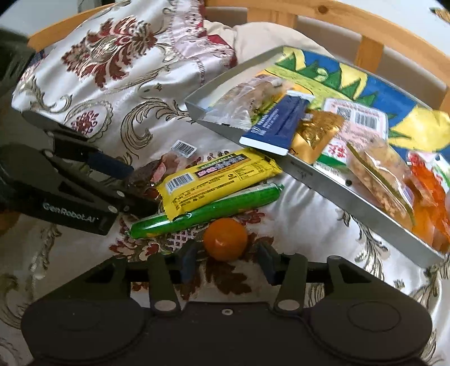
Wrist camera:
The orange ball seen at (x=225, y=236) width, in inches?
Around 1.2 inches across.
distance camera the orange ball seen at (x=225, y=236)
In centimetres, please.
14.0 centimetres or so.
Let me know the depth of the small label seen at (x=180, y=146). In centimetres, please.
It's roughly 24.2 centimetres from the lens.
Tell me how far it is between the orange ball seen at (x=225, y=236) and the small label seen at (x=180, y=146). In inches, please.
Approximately 5.6 inches.
